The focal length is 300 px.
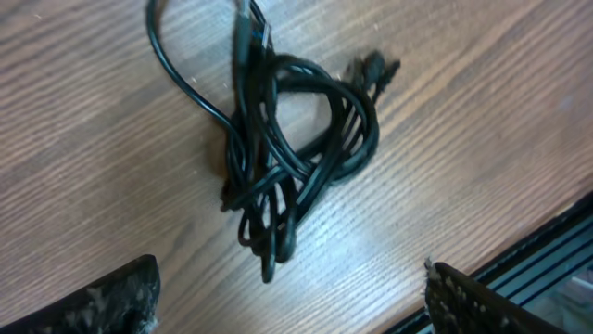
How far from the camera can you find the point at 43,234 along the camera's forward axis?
20.0cm

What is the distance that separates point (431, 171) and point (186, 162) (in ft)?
0.635

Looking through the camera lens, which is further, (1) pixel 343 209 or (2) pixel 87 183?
(1) pixel 343 209

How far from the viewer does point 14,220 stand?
0.194 meters

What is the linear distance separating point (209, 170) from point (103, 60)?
0.092 metres

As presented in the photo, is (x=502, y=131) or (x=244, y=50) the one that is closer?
(x=244, y=50)

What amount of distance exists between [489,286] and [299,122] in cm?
24.1

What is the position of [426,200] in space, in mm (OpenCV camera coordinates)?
(112, 29, 259)

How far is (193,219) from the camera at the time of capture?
219mm

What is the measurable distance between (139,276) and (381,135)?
0.193m

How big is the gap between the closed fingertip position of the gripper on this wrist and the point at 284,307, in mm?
186

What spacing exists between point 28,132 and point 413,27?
261 mm

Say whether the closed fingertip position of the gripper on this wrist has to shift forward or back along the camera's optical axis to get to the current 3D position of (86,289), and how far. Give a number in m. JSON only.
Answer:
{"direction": "back", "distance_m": 0.026}

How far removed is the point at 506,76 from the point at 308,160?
0.192 meters

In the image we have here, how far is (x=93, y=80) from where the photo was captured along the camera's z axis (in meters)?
0.181

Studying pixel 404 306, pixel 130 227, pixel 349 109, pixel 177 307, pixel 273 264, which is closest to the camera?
pixel 273 264

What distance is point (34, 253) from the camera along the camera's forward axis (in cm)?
20.2

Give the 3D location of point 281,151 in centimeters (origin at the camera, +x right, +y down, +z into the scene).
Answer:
(-0.8, -0.8, 15.6)

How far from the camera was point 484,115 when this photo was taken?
0.811ft

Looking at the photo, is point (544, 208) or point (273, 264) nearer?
point (273, 264)

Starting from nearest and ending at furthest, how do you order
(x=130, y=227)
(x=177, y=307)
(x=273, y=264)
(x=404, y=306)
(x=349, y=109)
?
(x=273, y=264), (x=349, y=109), (x=130, y=227), (x=177, y=307), (x=404, y=306)

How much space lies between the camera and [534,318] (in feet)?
0.200

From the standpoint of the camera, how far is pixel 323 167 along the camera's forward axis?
15.6cm

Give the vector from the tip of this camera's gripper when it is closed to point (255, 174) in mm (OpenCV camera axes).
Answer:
(-26, -29, 100)

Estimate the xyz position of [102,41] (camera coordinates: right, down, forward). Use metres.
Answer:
(-0.115, -0.075, 0.176)

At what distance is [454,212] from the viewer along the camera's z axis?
27.0 cm

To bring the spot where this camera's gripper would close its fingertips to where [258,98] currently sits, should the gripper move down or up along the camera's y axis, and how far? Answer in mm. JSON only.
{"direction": "up", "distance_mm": 72}
